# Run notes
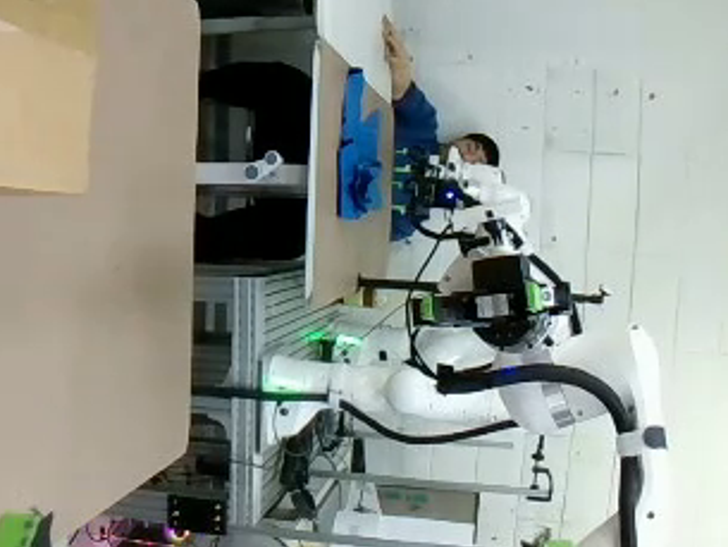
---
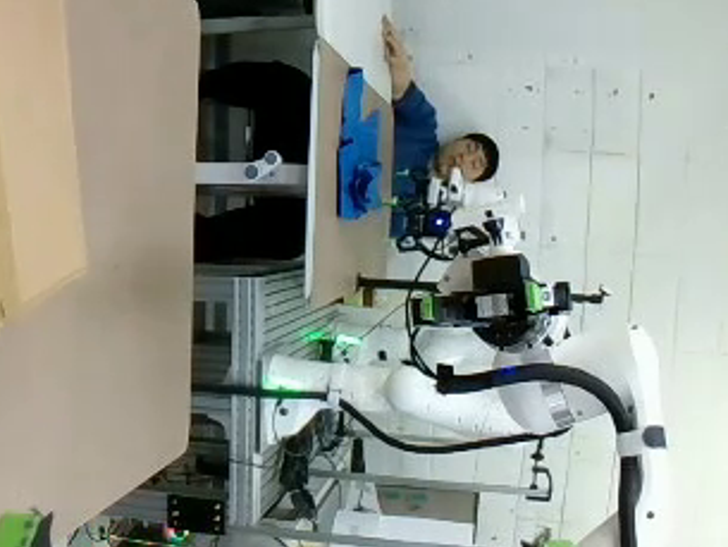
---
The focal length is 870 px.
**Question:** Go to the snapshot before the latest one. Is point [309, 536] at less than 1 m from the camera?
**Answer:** nope

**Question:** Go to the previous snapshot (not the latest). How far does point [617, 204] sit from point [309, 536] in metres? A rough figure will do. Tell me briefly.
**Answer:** 1.9 m or so.

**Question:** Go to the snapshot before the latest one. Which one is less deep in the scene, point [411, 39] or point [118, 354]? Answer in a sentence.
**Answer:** Point [118, 354] is nearer.

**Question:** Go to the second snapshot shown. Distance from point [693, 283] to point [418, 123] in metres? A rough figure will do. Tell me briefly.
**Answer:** About 1.2 m, straight-line.

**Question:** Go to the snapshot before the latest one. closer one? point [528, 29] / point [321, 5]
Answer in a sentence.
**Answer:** Point [321, 5] is nearer the lens.

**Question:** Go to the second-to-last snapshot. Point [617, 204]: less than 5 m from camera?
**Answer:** yep

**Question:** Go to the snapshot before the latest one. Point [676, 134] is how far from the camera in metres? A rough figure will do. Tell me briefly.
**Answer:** Around 3.1 m.

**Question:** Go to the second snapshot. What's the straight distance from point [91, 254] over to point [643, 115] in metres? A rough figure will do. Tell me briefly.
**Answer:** Best guess: 2.7 m.

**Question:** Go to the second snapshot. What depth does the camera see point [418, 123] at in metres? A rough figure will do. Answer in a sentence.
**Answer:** That's 3.0 m.

